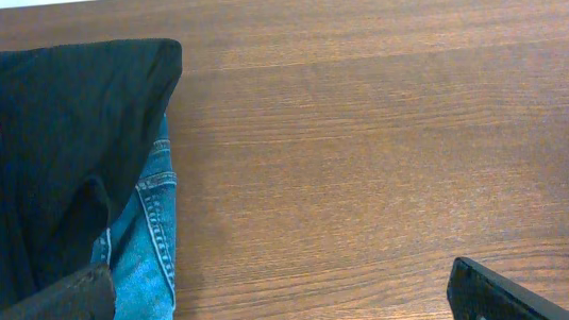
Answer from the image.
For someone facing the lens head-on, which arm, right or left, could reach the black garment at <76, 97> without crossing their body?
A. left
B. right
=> B
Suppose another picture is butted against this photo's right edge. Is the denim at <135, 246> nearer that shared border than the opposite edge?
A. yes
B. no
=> B
